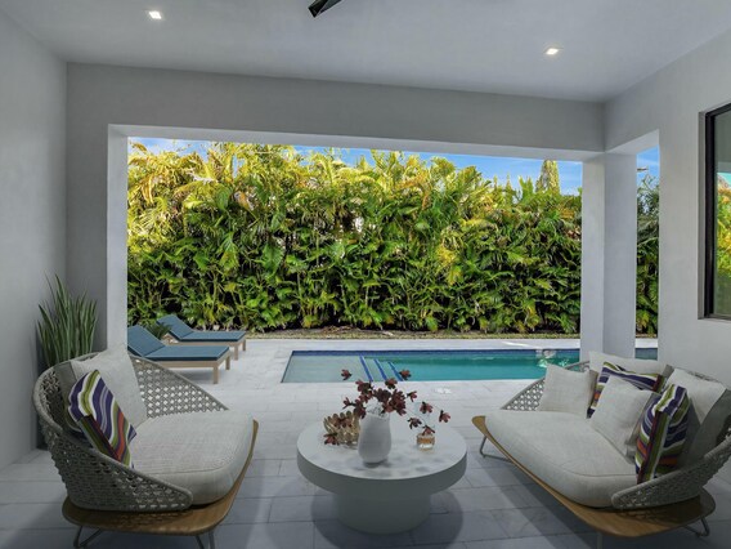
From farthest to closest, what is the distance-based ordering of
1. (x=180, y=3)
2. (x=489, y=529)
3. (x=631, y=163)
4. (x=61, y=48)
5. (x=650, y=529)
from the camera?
(x=631, y=163)
(x=61, y=48)
(x=180, y=3)
(x=489, y=529)
(x=650, y=529)

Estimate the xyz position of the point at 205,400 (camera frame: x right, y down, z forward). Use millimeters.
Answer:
(-1193, 936, 3321)

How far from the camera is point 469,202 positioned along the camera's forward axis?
921 cm

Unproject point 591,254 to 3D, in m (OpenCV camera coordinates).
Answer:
(2.69, -0.24, 5.27)

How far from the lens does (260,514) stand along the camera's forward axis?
8.53 ft

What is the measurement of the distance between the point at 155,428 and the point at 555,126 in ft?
15.3

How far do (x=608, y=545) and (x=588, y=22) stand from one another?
3.49 m

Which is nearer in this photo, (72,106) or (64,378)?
(64,378)

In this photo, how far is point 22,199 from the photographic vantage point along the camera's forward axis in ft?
11.1

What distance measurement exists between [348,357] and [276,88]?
466 centimetres

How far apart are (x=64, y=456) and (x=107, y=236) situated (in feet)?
8.24

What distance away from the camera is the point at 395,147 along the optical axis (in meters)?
4.84

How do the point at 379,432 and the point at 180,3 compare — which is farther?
the point at 180,3

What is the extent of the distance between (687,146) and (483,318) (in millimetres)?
6228

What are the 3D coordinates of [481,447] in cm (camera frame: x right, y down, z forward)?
(91, 135, 347)

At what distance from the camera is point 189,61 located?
4002 millimetres

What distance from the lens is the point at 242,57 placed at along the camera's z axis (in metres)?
3.92

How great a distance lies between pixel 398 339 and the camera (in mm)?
8949

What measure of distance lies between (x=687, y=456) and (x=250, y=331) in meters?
7.88

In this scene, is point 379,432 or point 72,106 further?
point 72,106

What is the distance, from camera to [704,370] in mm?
3457

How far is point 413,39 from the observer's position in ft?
11.8

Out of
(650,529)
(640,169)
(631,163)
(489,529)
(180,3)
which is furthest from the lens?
(640,169)
